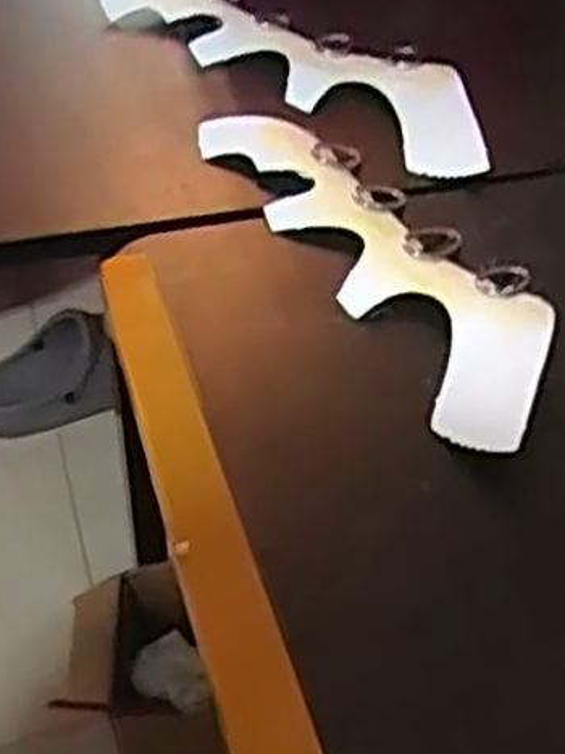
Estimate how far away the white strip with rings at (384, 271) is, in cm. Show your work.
Edge pixels: (226, 115), (513, 455)
Actual span ≈ 20.1 cm
Span in the image = sqrt((513 - 226)^2 + (455 - 115)^2) = 445 px
Focal length ≈ 1150 px
Depth = focal length * actual span / span in the image = 1150 * 20.1 / 445 = 51.9 cm
